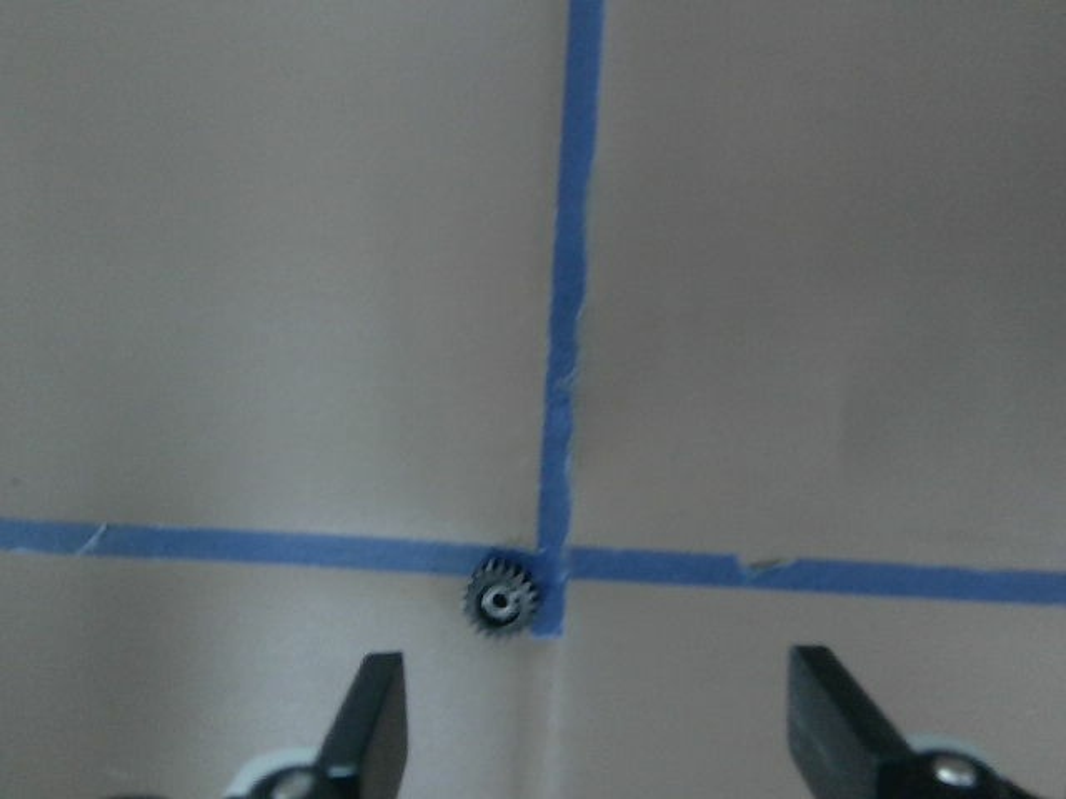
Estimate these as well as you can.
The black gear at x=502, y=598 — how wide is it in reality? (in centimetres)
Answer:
2.2 centimeters
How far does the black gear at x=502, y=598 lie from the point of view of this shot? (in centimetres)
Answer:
23.8 centimeters
